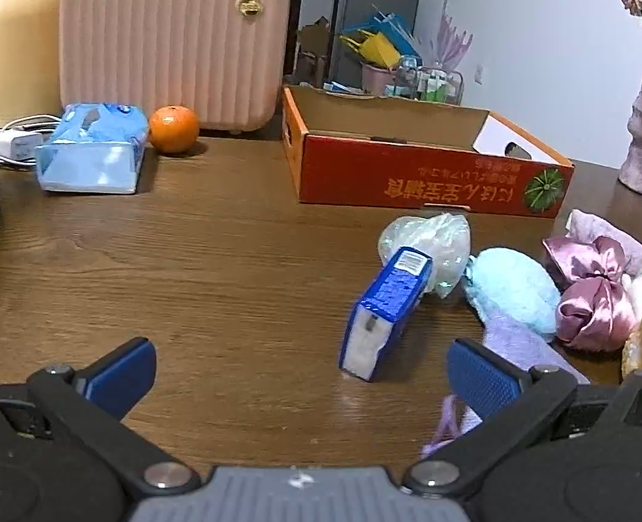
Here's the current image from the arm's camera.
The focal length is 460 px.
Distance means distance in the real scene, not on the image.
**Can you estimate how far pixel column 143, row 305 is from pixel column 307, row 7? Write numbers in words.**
Four hundred sixty-six centimetres.

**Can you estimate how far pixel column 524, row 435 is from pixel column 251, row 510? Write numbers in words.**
Five centimetres.

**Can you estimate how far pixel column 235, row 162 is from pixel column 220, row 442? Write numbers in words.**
Thirty-six centimetres.

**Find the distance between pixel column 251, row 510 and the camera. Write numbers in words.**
Five centimetres.

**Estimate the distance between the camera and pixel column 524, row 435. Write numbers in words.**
Seven centimetres.

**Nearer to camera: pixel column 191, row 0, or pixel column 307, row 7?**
Pixel column 191, row 0.

